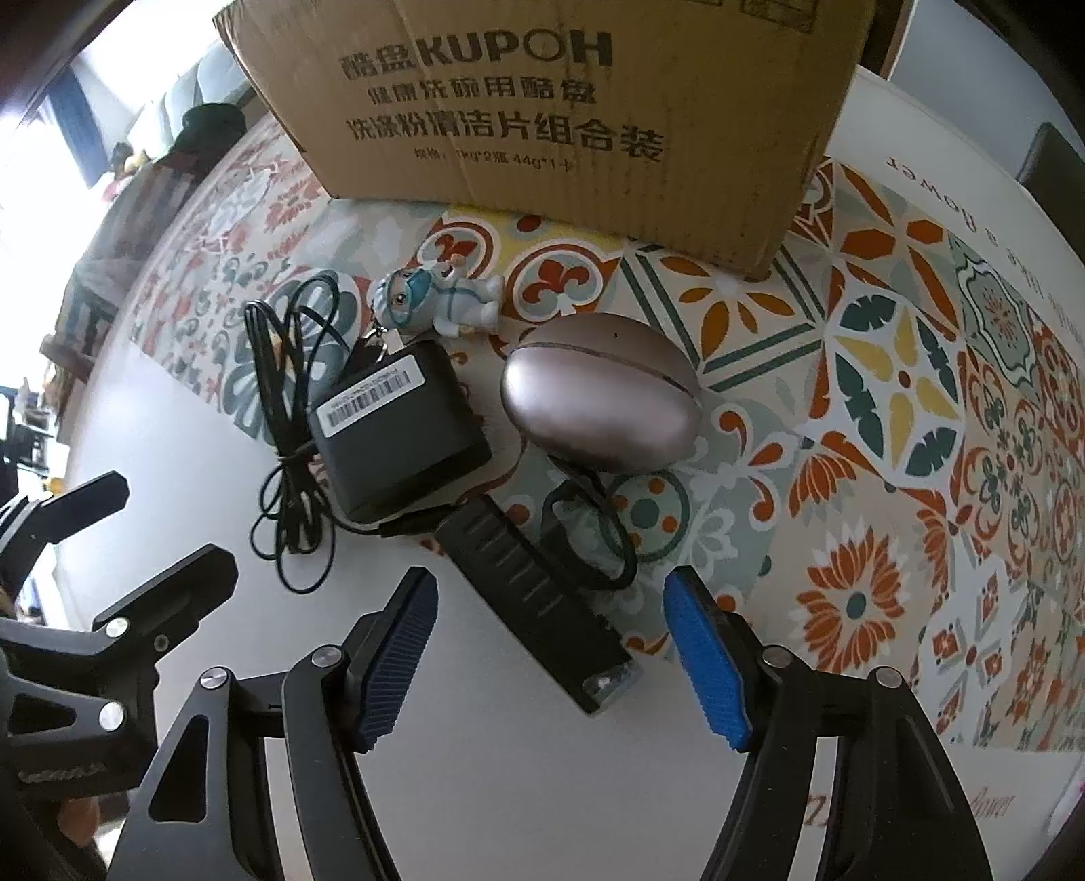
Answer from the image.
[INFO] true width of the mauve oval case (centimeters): 6
